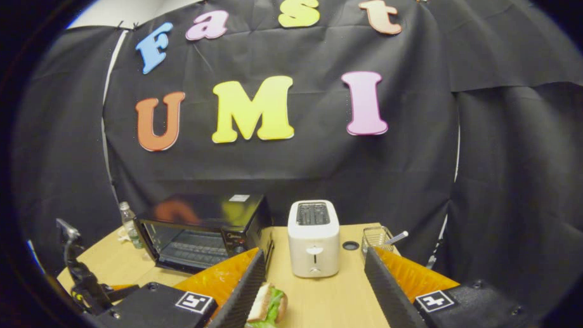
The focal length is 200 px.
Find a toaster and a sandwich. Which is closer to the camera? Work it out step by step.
Toaster: pixel (313, 238), depth: about 43.9 cm
Sandwich: pixel (266, 309), depth: about 23.9 cm
Comparison: 23.9 < 43.9
Closer: sandwich
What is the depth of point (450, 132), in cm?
72.3
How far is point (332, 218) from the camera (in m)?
0.513
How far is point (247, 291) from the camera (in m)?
0.093
